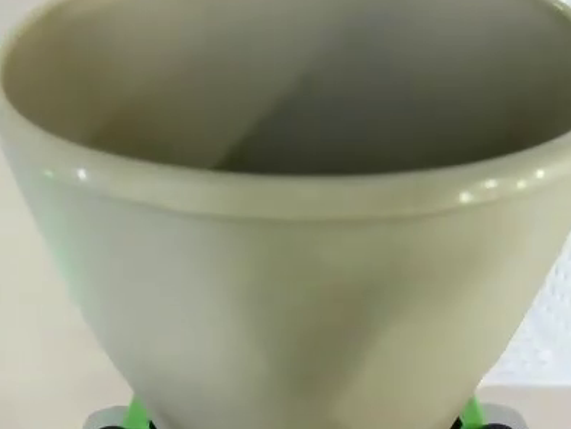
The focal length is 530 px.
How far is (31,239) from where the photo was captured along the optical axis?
1.080 ft

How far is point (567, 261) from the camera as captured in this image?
0.984 feet

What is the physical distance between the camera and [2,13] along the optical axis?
11.84 inches

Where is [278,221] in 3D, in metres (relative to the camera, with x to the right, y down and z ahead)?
(-0.001, 0.001, 0.047)

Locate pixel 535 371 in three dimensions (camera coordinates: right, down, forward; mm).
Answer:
(168, 107, 316)

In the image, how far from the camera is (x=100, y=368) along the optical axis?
0.343 meters

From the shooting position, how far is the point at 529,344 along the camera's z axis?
0.312 metres

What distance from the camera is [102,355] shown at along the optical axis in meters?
0.341

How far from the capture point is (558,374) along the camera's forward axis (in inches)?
12.40

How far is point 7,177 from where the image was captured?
0.322m
